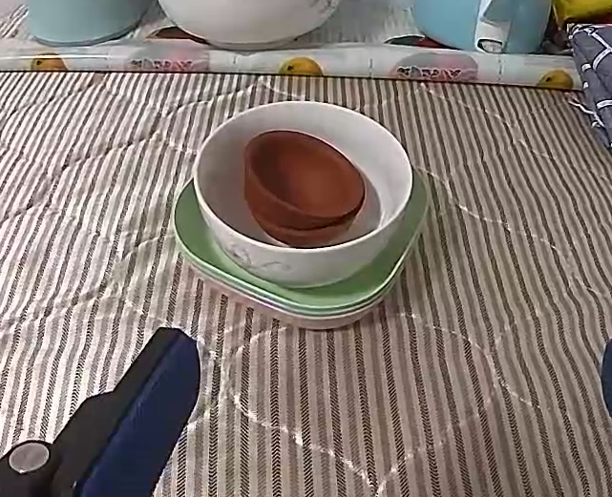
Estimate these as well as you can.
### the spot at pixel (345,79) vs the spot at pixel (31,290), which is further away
The spot at pixel (345,79)

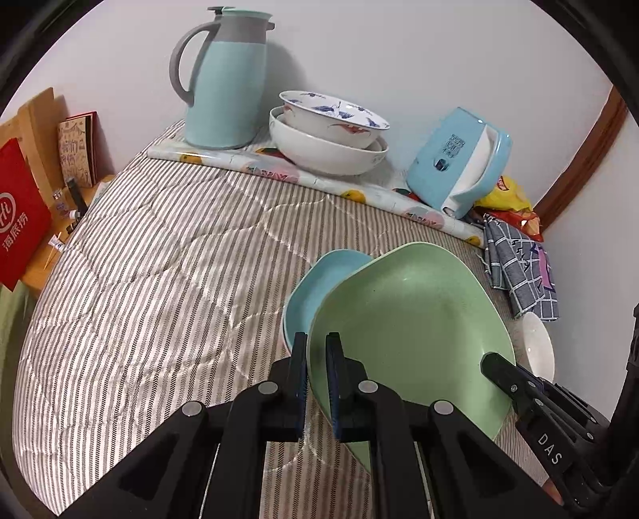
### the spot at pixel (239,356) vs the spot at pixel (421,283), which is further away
The spot at pixel (239,356)

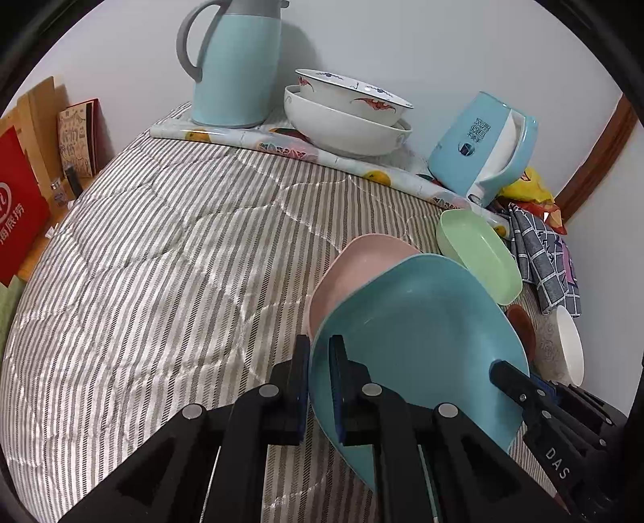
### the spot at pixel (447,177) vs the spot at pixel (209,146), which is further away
The spot at pixel (447,177)

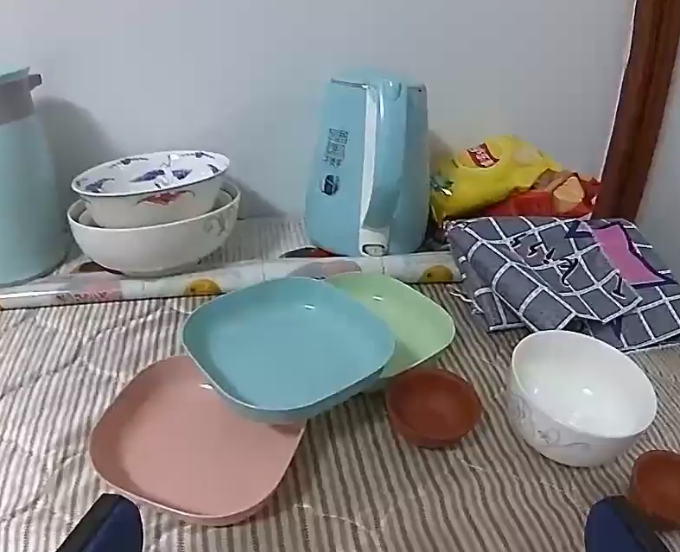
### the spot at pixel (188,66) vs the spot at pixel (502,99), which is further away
The spot at pixel (502,99)

